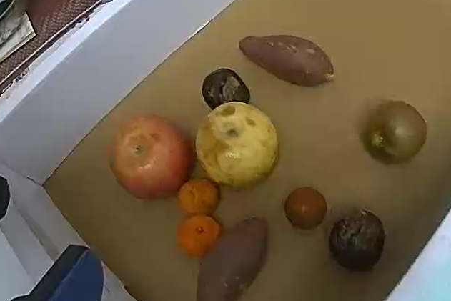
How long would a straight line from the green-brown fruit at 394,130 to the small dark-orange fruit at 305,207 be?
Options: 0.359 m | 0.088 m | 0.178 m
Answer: 0.088 m
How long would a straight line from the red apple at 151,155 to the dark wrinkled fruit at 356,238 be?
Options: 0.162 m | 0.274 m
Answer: 0.162 m
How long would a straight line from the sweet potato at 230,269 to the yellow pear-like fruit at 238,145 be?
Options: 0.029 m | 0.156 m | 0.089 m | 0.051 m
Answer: 0.089 m
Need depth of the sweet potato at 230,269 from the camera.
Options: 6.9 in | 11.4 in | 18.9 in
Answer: 11.4 in
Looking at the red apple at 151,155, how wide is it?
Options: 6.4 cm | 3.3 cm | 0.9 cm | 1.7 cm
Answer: 6.4 cm
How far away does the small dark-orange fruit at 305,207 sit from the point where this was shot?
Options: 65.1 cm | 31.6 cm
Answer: 31.6 cm
